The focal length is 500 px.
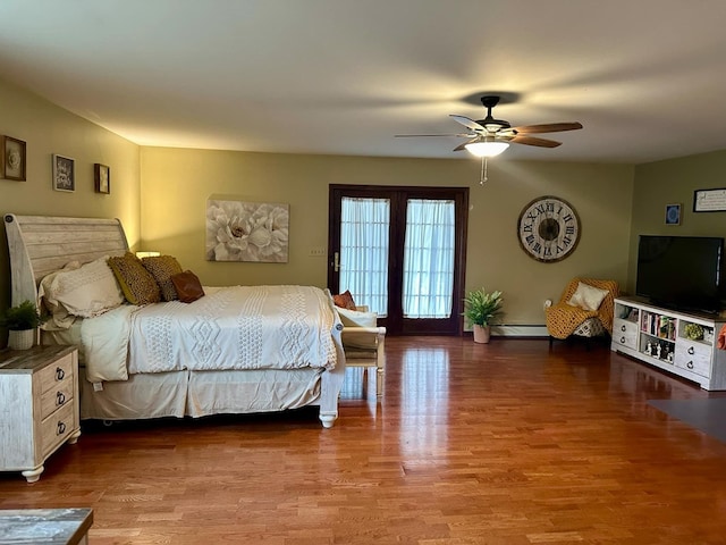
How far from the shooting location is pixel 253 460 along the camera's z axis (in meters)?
3.17

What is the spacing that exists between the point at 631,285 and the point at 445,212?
8.96 feet

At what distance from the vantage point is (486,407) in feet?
13.7

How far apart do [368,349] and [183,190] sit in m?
3.57

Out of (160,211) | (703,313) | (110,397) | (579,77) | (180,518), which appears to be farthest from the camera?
(160,211)

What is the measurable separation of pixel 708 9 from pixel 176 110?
12.0 feet

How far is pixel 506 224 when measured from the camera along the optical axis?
6.77 m

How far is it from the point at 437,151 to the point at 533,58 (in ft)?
10.6

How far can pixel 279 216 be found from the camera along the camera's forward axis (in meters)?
6.42

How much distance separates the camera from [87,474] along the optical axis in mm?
2943

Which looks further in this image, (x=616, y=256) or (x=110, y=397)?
(x=616, y=256)

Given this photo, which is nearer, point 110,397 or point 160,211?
point 110,397

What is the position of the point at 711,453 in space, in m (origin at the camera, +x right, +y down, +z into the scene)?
(2.37, 1.23, 3.39)

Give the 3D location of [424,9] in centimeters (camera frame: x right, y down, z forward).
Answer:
(26, -111, 212)

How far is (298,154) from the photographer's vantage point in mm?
6422

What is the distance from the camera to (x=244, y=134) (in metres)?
5.12

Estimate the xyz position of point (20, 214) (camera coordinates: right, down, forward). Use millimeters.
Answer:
(-2419, -413, 3541)

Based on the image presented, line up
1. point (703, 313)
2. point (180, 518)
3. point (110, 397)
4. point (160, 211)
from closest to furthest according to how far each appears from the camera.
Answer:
point (180, 518), point (110, 397), point (703, 313), point (160, 211)

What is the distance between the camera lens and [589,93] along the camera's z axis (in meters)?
3.31

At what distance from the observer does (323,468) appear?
10.1 feet

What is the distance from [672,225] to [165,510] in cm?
612

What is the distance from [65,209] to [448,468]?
3675mm

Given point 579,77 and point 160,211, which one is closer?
point 579,77
